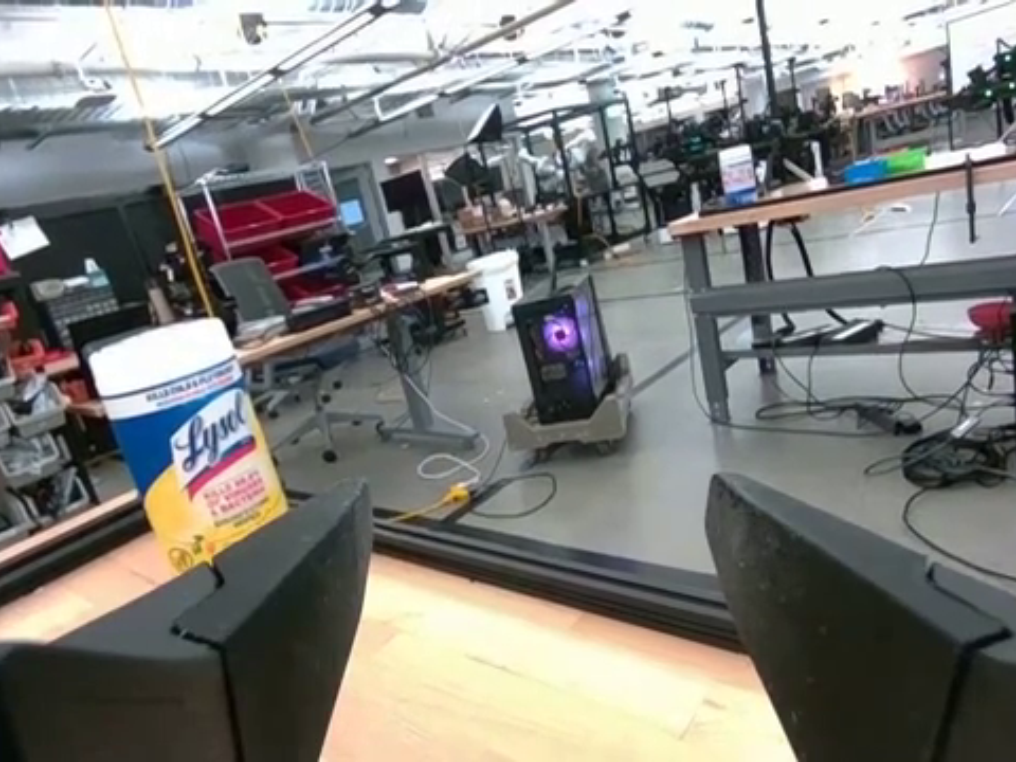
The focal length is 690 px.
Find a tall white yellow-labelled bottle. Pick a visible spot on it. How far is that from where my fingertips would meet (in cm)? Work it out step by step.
Where the fingertips would meet: at (539, 503), depth: about 10.9 cm
Tall white yellow-labelled bottle: at (193, 458), depth: about 51.5 cm
Forward = object depth - fingertip depth = 51.5 - 10.9 = 40.6 cm
Right of the fingertips: about -21.9 cm
Down from the fingertips: about 3.6 cm
Distance = sqrt(forward^2 + right^2 + down^2) = sqrt(40.6^2 + (-21.9)^2 + 3.6^2) = 46.3 cm
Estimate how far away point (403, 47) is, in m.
4.725
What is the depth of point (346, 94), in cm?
474.9
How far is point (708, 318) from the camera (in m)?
2.493
